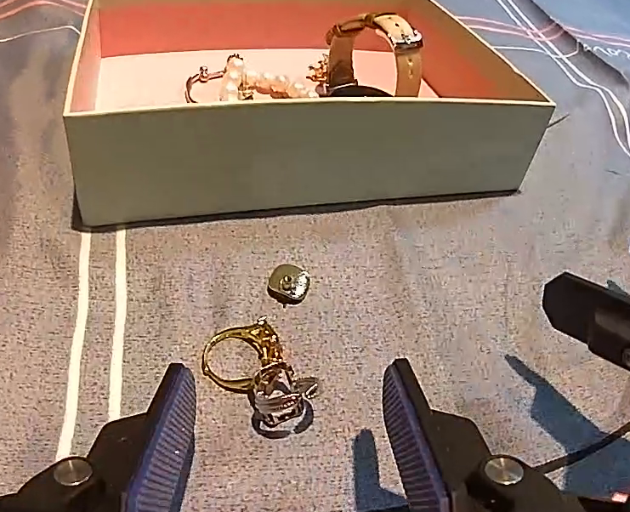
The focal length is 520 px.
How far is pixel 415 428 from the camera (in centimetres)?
9.5

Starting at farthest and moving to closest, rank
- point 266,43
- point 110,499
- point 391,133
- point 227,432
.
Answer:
1. point 266,43
2. point 391,133
3. point 227,432
4. point 110,499

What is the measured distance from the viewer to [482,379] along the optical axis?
16.4cm

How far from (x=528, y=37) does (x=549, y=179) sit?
7.95 inches

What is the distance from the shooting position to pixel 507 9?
16.47 inches

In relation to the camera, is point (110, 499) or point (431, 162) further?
point (431, 162)

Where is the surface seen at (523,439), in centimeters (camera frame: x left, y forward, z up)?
(-6.4, 14.4, -5.6)

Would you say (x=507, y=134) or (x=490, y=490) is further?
(x=507, y=134)

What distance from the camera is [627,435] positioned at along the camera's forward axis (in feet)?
0.473

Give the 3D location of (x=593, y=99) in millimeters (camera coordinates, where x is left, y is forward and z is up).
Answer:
(-191, 310, 104)

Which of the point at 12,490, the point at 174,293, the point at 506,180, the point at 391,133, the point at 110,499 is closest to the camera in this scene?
the point at 110,499

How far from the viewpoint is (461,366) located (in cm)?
16.7

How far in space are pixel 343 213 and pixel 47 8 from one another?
257mm

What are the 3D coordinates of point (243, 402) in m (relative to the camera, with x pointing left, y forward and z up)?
(0.021, 0.149, -0.043)

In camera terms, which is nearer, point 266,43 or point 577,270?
point 577,270

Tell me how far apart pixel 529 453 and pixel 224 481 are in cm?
8.9

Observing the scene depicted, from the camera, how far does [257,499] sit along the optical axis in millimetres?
124

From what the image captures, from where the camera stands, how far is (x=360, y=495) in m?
0.129

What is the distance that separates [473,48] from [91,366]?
0.773 ft

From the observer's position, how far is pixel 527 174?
248 millimetres

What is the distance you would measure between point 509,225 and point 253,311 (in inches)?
4.74

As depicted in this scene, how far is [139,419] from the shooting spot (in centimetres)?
9.3
